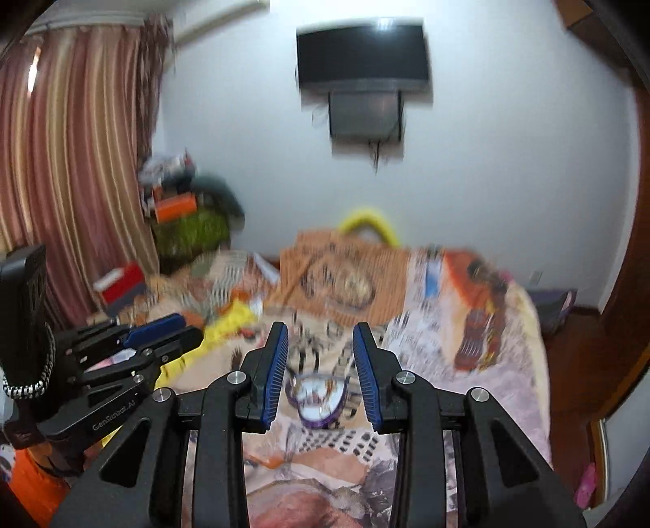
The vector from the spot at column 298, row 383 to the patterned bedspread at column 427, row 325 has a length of 0.31 meters.
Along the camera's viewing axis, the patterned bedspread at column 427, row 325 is 0.51 meters out.
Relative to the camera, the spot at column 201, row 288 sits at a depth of 1.03 meters.
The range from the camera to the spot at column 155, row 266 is 1.61 meters.
